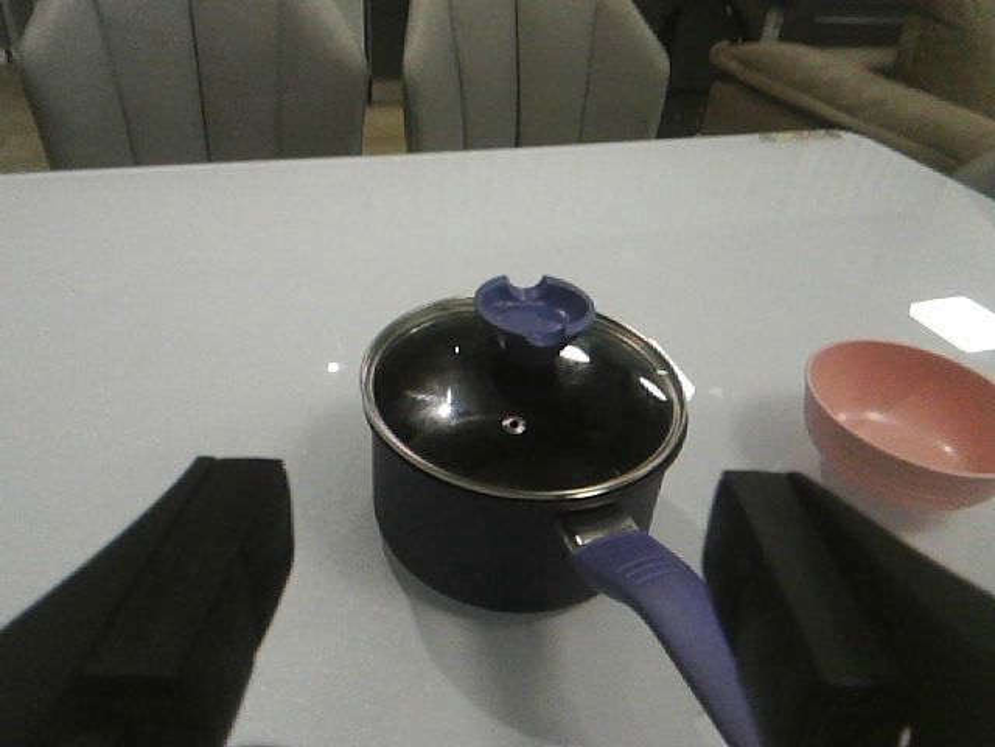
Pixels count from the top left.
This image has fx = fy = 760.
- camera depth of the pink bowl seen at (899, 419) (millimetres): 528
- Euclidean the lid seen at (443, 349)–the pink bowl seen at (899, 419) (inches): 13
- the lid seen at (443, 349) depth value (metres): 0.42
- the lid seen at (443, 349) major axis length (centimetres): 17
